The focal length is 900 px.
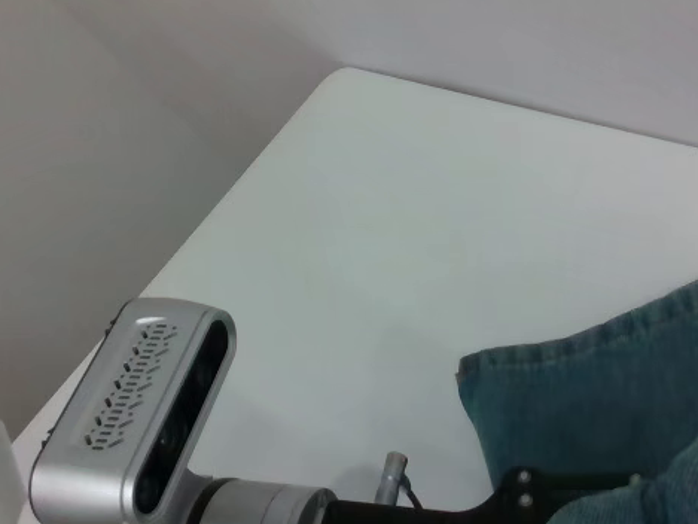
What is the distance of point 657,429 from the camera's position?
1.552ft

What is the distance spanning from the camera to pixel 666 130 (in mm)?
577

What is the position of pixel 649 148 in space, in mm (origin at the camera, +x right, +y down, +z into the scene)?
(199, -75, 598)

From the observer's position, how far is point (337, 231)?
0.754 m

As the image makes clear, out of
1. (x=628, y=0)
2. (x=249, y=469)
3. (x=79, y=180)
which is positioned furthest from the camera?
(x=79, y=180)

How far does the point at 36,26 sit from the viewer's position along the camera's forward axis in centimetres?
109.3

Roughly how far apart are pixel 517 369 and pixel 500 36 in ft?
0.732

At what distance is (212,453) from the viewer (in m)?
0.681

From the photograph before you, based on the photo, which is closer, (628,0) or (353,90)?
(628,0)

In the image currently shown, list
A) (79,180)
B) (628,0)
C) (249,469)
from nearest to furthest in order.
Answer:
(628,0)
(249,469)
(79,180)

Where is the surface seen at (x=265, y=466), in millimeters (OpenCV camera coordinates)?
(-59, 145, 639)

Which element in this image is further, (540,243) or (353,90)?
(353,90)

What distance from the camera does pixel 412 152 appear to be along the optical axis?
754mm

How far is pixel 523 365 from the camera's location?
55.3 cm

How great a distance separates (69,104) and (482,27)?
70.9cm

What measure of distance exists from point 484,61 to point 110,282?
0.807 meters

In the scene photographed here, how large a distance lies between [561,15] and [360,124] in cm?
31.9

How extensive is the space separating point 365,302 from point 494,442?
0.181 meters

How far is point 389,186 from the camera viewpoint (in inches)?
29.37

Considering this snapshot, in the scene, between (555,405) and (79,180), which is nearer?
(555,405)

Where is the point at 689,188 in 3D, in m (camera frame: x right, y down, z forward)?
(0.211, -0.046, 0.559)

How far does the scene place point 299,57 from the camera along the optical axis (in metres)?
0.941

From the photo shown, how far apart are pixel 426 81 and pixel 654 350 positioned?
0.363 metres
